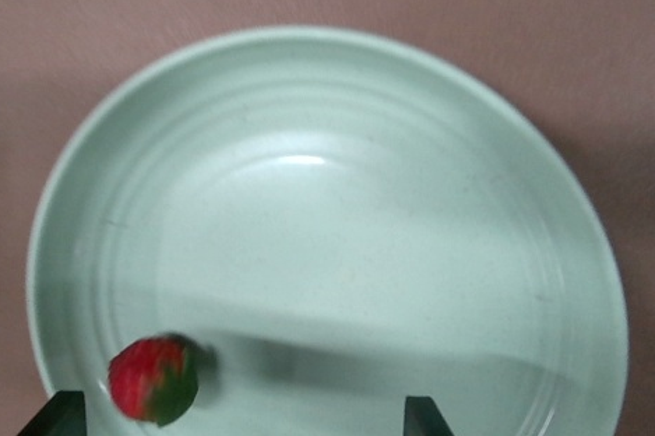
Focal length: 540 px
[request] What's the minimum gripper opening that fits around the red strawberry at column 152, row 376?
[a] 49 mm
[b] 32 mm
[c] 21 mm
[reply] [b] 32 mm
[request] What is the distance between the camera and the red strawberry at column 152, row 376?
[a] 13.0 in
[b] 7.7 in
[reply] [b] 7.7 in
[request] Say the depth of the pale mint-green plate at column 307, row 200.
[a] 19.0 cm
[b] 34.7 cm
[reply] [a] 19.0 cm
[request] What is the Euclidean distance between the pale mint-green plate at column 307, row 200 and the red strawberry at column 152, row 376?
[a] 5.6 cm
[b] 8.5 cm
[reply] [b] 8.5 cm
